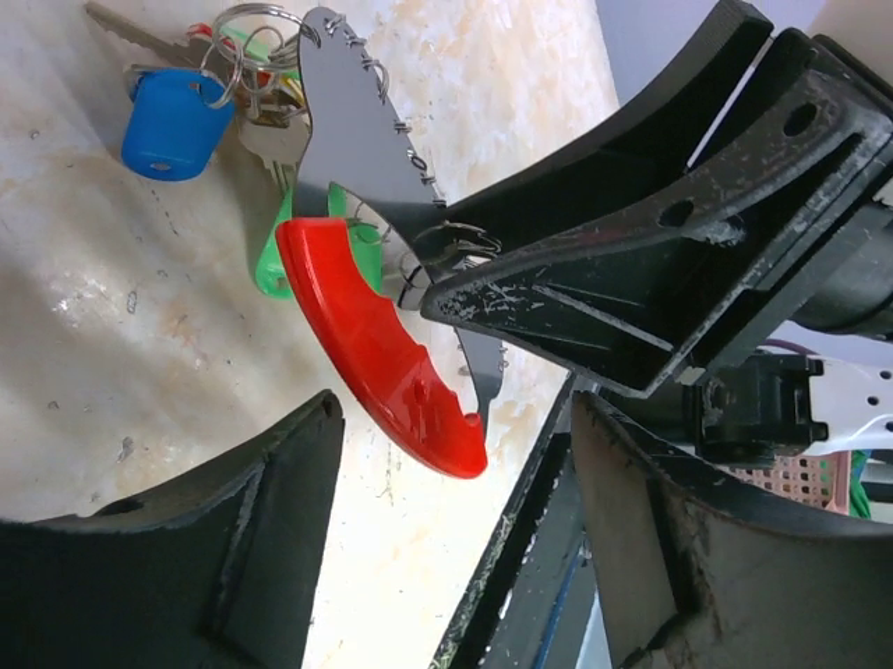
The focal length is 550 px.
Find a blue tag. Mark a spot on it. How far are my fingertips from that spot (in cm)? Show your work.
Where the fingertips would meet: pixel (457, 405), depth ~ 14.9 cm
Blue tag: pixel (175, 133), depth ~ 15.7 cm
Ahead = object depth - fingertip depth = 15.7 - 14.9 = 0.8 cm
Right of the fingertips ~ -8.2 cm
Down from the fingertips ~ -7.8 cm
Distance = sqrt(ahead**2 + right**2 + down**2) = sqrt(0.8**2 + (-8.2)**2 + (-7.8)**2) = 11.3 cm
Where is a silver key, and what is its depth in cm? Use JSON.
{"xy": [281, 145], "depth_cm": 18.1}
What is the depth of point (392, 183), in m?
0.151
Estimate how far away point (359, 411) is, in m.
0.236
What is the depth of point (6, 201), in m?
0.136
